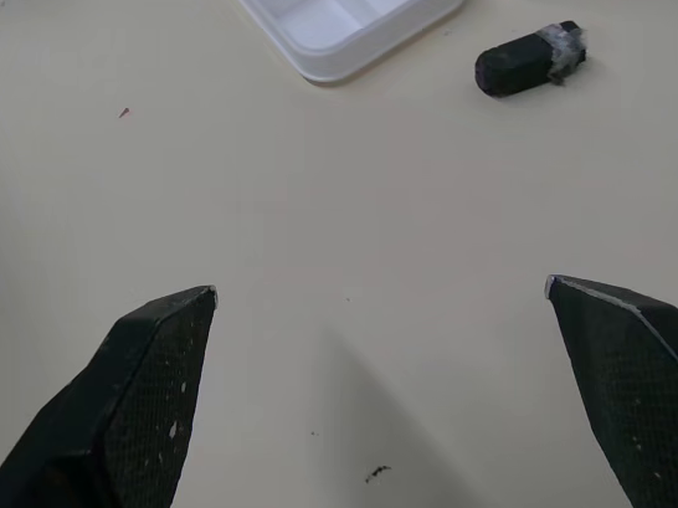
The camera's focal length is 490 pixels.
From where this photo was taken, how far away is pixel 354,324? 15.4 centimetres
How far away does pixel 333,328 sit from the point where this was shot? 15.5 centimetres
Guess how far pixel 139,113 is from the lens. 22.8 centimetres
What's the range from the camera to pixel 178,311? 8.1 centimetres
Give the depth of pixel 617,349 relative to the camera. 7.8 centimetres
